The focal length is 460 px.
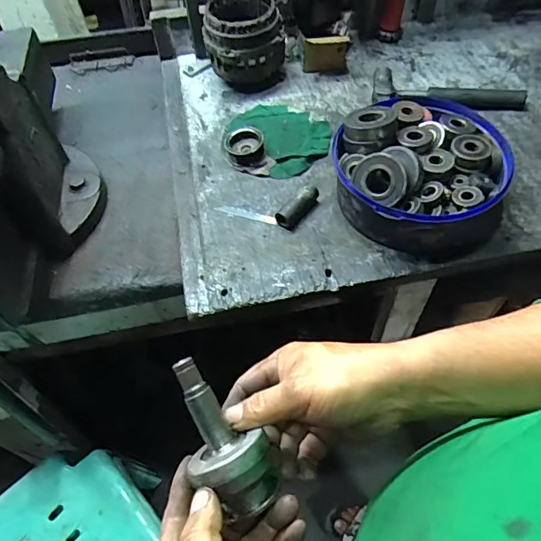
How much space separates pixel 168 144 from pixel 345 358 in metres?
0.584

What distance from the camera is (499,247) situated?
0.610 metres

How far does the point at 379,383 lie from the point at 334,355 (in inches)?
1.41

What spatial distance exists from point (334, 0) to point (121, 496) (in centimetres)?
92.5

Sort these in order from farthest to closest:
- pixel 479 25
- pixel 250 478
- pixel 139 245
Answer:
pixel 479 25 → pixel 139 245 → pixel 250 478

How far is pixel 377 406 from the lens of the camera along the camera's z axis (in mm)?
315

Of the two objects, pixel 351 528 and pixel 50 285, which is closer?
pixel 50 285

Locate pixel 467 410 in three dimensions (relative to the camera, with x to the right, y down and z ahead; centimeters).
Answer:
(13.8, 9.9, 32.2)

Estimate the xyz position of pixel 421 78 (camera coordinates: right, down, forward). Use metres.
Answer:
(0.273, -0.347, 0.827)

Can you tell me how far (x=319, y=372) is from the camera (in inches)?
12.28

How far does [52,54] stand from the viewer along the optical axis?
3.038ft

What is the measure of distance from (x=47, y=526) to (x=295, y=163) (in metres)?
0.722

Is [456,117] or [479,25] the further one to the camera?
[479,25]

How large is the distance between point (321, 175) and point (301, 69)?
265 mm

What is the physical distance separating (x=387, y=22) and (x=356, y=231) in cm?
50.1

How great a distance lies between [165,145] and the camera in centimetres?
77.9

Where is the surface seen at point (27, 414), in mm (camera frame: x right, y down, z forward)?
(-344, 204, 649)

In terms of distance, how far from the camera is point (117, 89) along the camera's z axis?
35.60 inches

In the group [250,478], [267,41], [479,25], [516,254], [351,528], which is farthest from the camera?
[351,528]

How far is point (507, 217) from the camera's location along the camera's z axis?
63.6 cm

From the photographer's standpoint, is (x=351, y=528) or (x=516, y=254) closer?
(x=516, y=254)

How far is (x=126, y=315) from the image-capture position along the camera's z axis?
677 millimetres

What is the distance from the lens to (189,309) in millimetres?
589
